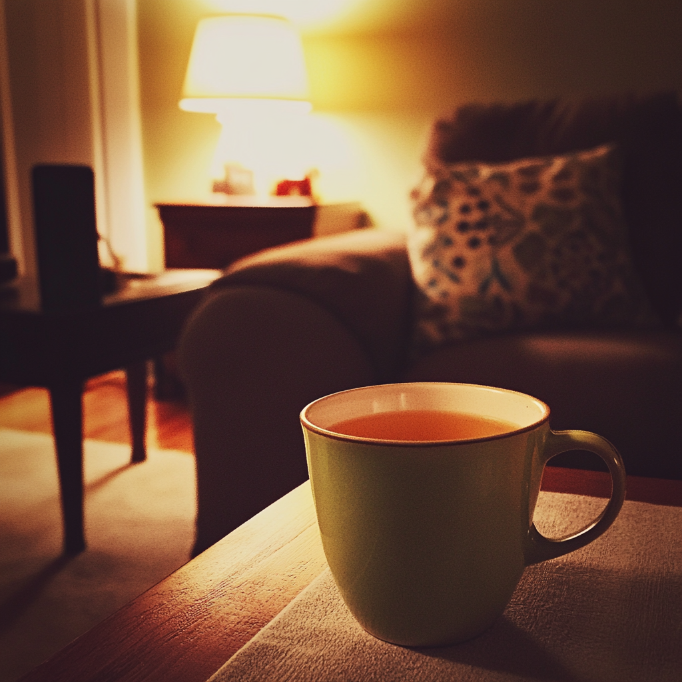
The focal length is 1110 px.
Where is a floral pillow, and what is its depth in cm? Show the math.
Pixel: (522, 248)
Edges: (409, 258), (625, 237)
Size in pixels = √((625 - 409)² + (258 - 237)²) = 217 px
True size ≈ 42.3 cm
Distance from the camera = focal length × true size / size in pixels = 1110 × 42.3 / 217 = 216.4 cm
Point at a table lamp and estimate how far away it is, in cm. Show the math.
Pixel: (250, 97)
Edges: (238, 14), (262, 194)
Size in pixels = √((262 - 238)² + (194 - 14)²) = 182 px
True size ≈ 50.5 cm
Distance from the camera = focal length × true size / size in pixels = 1110 × 50.5 / 182 = 308.0 cm
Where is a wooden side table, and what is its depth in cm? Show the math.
Pixel: (247, 227)
Edges: (165, 237), (365, 213)
Size in pixels = √((365 - 165)² + (237 - 213)²) = 201 px
True size ≈ 56.7 cm
Distance from the camera = focal length × true size / size in pixels = 1110 × 56.7 / 201 = 313.1 cm
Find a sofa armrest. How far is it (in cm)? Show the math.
Pixel: (344, 286)
Edges: (248, 256), (408, 314)
Size in pixels = √((408 - 248)² + (314 - 256)²) = 170 px
True size ≈ 31.7 cm
Distance from the camera = focal length × true size / size in pixels = 1110 × 31.7 / 170 = 207.0 cm
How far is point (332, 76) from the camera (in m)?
3.37
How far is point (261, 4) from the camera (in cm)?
341.0
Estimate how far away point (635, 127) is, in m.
2.44
